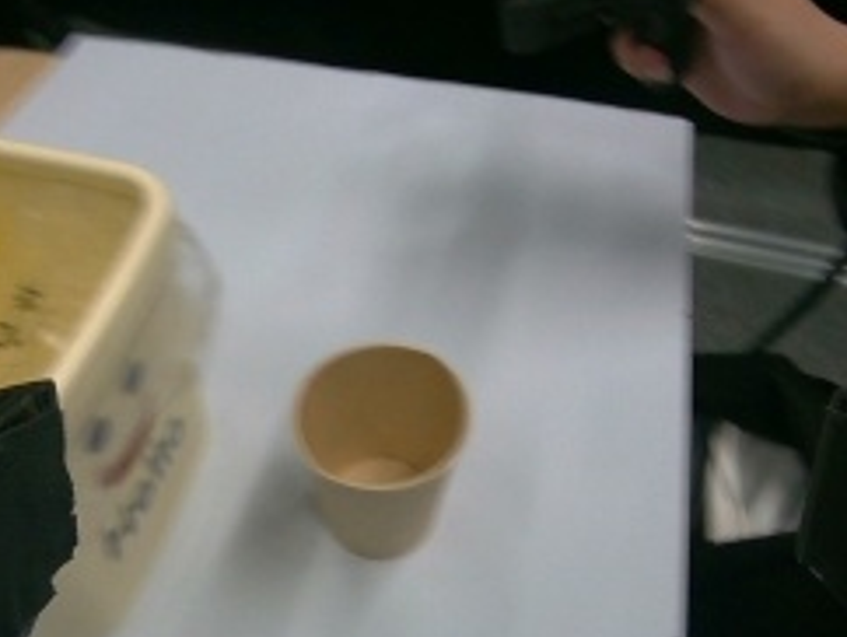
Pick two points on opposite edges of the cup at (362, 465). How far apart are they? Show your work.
Physical size ≈ 8.7 cm
Edge pixels: (336, 534), (407, 348)
Size in the image = √((407 - 336)² + (534 - 348)²) = 199 px
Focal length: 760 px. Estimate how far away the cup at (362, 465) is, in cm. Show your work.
Depth = focal length · physical size / size in the image = 760 · 8.7 / 199 = 33.2 cm
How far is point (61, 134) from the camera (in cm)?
56.0
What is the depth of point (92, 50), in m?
0.631
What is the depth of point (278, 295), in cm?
45.8
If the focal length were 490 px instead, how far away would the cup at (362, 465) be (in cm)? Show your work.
Depth = focal length · physical size / size in the image = 490 · 8.7 / 199 = 21.4 cm
